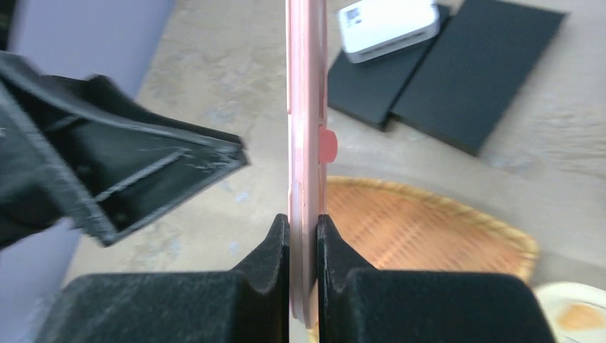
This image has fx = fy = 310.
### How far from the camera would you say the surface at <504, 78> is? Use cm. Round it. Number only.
30

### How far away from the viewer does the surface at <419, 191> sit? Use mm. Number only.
299

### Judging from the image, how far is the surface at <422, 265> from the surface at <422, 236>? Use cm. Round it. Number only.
3

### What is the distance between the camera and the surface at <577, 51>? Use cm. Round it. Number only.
30

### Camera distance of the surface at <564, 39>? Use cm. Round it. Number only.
31

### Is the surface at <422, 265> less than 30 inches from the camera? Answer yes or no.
Yes.

